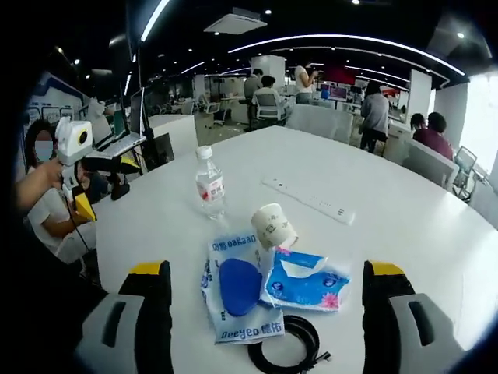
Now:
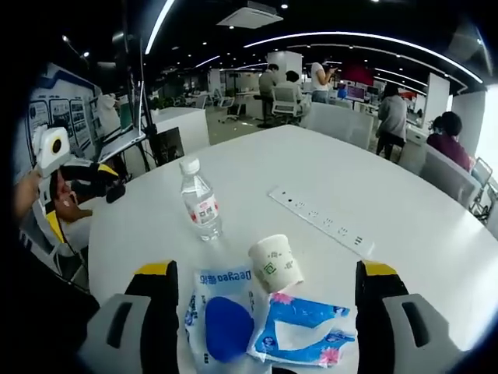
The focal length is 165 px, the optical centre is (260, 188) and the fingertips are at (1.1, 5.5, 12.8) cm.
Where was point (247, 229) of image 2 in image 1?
[246, 207]
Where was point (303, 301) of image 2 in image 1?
[301, 254]
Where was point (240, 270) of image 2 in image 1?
[246, 235]
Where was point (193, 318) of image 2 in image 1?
[208, 281]
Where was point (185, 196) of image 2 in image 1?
[199, 178]
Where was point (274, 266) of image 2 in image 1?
[274, 226]
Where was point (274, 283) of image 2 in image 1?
[275, 239]
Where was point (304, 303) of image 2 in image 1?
[301, 255]
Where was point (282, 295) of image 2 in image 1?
[282, 249]
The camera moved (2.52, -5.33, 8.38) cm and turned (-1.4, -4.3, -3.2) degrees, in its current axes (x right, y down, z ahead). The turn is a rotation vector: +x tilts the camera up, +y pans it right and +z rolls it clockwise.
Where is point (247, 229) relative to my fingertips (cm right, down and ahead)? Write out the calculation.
In image 1: (246, 207)
Lens distortion: small
Without the rotation = (246, 207) rotated by (1.4, 4.3, 3.2) degrees = (258, 202)
Disparity in y = 202 − 229 = -27 px
Pixels from centre = 202 − 188 = 14 px
Depth = (focal length × move down − pixels from centre × move ahead) ÷ disparity = (165 × (-5.33) − 14 × 8.38) ÷ (-27) = (-879.45 − 117.32) ÷ (-27) = -996.77 ÷ (-27) = 36.9 cm
Right of the camera ≈ -3.2 cm
Down from the camera ≈ 9.3 cm
From the fingertips = (right, down, depth) − fingertips = (-3.2, 9.3, 36.9) − (1.1, 5.5, 12.8) = (-4.3, 3.8, 24.1) cm
Between the fingers? no
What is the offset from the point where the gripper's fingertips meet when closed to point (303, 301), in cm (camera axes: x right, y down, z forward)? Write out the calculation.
In image 1: (301, 254)
Lens distortion: too large to triangulate
Depth by eye ≈ 20.6 cm
Right of the camera ≈ 6.7 cm
Down from the camera ≈ 17.4 cm
From the fingertips = (right, down, depth) − fingertips = (6.7, 17.4, 20.6) − (1.1, 5.5, 12.8) = (5.6, 11.9, 7.8) cm
Between the fingers? no
